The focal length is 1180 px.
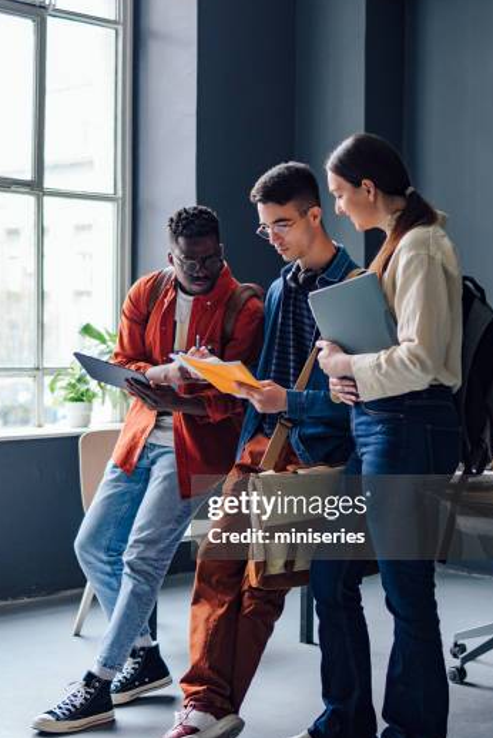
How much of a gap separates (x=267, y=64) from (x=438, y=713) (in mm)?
3875

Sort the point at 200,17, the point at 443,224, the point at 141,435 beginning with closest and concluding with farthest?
the point at 443,224
the point at 141,435
the point at 200,17

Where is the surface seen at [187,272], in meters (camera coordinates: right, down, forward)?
(-0.18, -0.29, 3.55)

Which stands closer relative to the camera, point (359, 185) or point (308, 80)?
point (359, 185)

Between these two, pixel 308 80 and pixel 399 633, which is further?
pixel 308 80

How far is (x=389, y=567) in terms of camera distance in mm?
2902

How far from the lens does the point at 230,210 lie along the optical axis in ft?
19.0

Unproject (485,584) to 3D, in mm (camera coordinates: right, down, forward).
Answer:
(1128, 1021, 5581)

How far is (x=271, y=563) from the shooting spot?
3045mm

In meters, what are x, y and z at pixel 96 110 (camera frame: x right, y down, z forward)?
(-0.74, -1.28, 5.85)

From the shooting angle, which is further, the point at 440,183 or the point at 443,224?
the point at 440,183

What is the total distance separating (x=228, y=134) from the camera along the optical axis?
579 cm

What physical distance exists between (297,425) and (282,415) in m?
0.05

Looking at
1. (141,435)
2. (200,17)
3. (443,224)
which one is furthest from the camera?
(200,17)

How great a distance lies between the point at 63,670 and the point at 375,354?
6.26ft

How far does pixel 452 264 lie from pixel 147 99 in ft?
11.1

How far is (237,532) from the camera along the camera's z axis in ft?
10.5

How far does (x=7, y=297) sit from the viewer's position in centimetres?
548

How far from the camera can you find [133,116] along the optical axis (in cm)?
595

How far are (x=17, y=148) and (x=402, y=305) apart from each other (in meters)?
3.15

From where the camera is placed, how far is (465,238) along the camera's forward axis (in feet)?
19.2

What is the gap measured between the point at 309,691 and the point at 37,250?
103 inches

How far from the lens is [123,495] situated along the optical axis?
11.9ft
